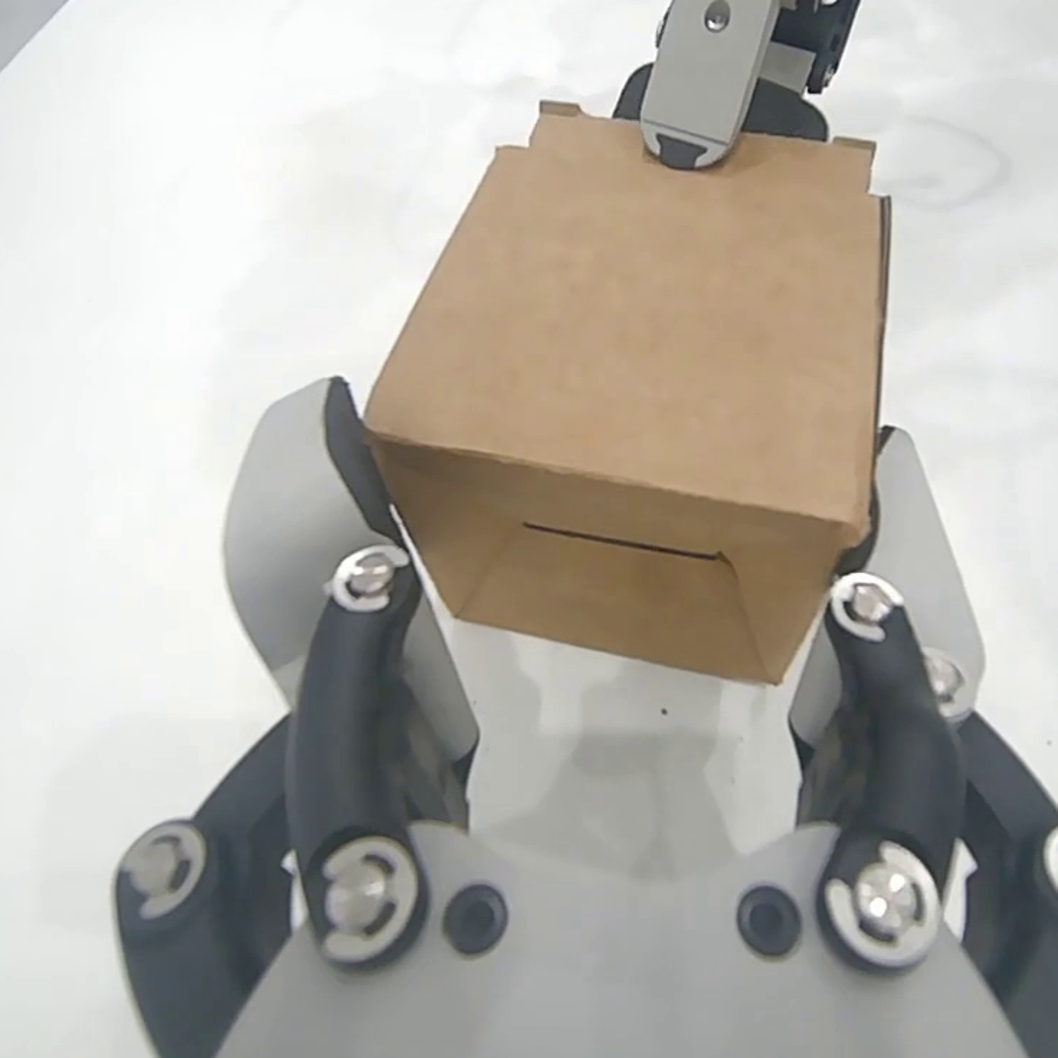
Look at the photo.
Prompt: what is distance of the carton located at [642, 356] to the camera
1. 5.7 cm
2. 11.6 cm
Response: 2. 11.6 cm

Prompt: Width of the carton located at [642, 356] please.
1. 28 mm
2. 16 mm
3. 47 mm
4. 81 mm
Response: 4. 81 mm

